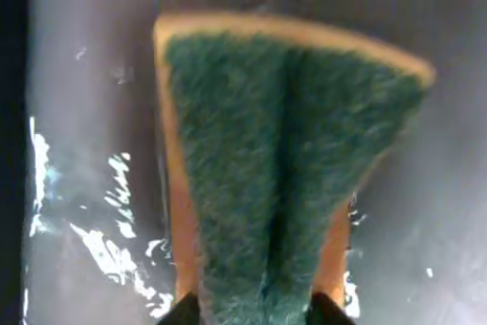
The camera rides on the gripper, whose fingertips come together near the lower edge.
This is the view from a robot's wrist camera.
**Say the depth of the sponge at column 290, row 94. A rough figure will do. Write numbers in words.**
Eighty-three millimetres.

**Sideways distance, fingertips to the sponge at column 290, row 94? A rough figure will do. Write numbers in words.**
Nine millimetres to the right.

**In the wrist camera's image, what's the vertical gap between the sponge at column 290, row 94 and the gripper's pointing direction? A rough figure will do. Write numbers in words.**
Fifty-six millimetres up.

